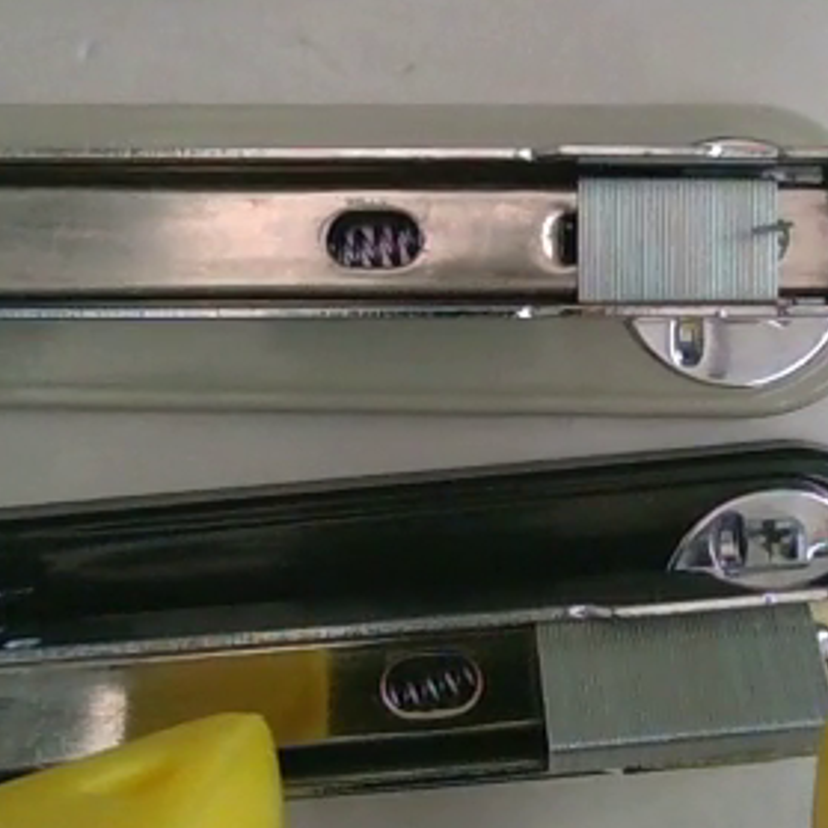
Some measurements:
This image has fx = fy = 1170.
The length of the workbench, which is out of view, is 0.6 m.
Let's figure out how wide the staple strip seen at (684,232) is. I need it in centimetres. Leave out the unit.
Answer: 1.2
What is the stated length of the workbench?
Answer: The stated length of the workbench is 0.6 m.
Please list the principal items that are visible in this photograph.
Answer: The photograph shows opened staplers loaded with staples, resting on a pale surface, with yellow gripper fingertips at the edge.
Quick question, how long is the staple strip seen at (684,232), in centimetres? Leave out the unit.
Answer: 2.0
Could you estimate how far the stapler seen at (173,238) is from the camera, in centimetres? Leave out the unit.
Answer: 10.8
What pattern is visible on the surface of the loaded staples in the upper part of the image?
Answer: Fine parallel vertical lines
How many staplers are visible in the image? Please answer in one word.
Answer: Two
